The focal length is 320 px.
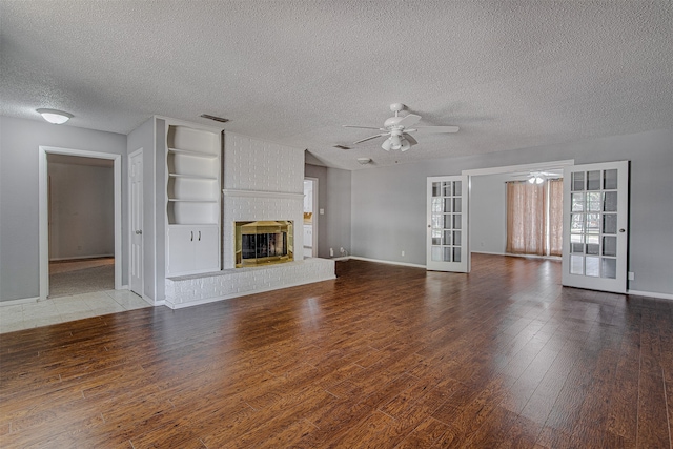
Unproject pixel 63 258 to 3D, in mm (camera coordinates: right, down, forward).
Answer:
(-6966, 859, 8133)

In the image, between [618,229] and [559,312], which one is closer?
[559,312]

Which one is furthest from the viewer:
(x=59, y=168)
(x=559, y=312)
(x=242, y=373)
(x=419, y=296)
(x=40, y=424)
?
(x=59, y=168)

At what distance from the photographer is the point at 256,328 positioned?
134 inches

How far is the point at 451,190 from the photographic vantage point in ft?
22.6

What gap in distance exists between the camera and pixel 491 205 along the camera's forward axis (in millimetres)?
10242

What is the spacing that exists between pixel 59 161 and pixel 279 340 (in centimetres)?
809

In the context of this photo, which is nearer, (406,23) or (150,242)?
(406,23)

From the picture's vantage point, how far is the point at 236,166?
203 inches

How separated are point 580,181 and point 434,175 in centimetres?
266

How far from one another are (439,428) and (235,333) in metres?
2.16

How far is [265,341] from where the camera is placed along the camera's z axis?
3059 mm

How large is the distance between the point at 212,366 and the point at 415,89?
126 inches

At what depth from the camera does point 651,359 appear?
2.70 m

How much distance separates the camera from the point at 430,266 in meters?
7.16

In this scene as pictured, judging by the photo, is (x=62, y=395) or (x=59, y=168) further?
(x=59, y=168)

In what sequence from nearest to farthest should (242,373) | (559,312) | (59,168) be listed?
(242,373) → (559,312) → (59,168)

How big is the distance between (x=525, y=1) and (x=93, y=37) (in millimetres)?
3010

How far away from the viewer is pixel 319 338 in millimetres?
3139

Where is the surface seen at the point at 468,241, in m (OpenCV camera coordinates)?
(2.79, 0.36, 6.75)

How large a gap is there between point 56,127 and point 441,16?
209 inches

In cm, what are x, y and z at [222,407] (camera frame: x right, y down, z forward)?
(-71, 115, 199)

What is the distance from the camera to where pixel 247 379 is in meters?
2.34
